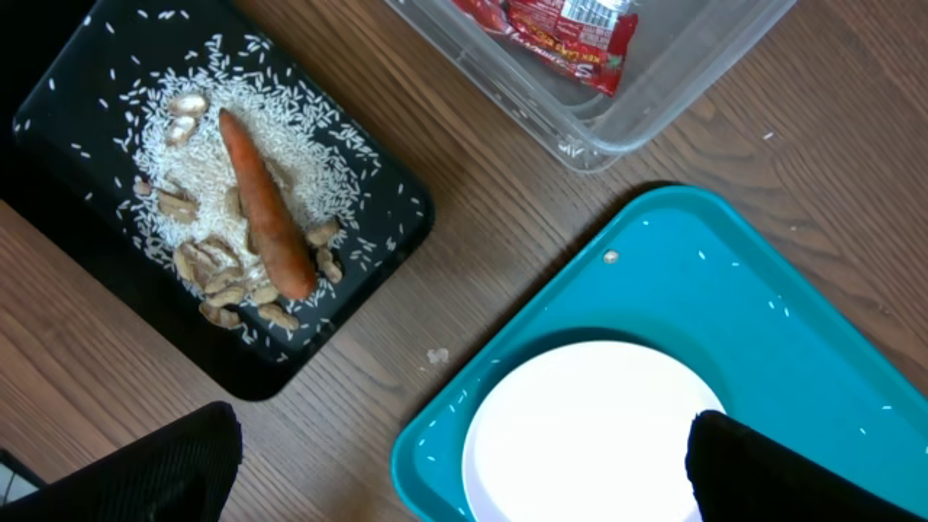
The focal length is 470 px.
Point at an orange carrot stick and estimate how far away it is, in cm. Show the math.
Pixel: (279, 238)
Endpoints: (220, 111), (303, 298)
Span in the image = √((303 - 220)² + (298 - 111)²) = 205 px
Physical span ≈ 13.3 cm
Depth = focal length × physical span / span in the image = 470 × 13.3 / 205 = 30.5 cm
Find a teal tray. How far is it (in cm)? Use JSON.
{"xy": [701, 296], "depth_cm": 31.8}
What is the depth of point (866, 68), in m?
0.292
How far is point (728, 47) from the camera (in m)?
0.289
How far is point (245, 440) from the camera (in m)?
0.355
